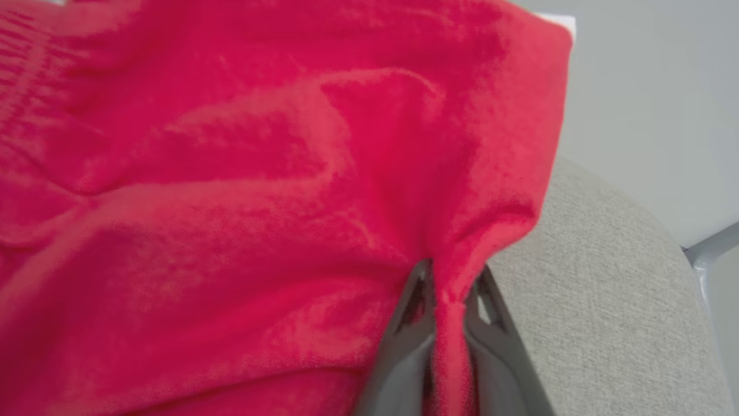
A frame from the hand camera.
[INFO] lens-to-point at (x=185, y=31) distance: 18.7cm.
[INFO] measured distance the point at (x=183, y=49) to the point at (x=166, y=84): 1.6cm.
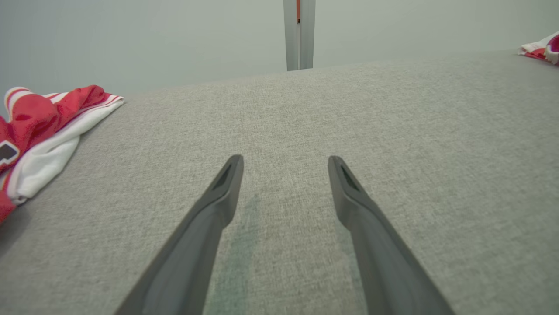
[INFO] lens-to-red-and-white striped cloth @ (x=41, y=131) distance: 15.3cm.
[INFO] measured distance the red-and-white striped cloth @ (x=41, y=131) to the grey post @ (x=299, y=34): 54.3cm.
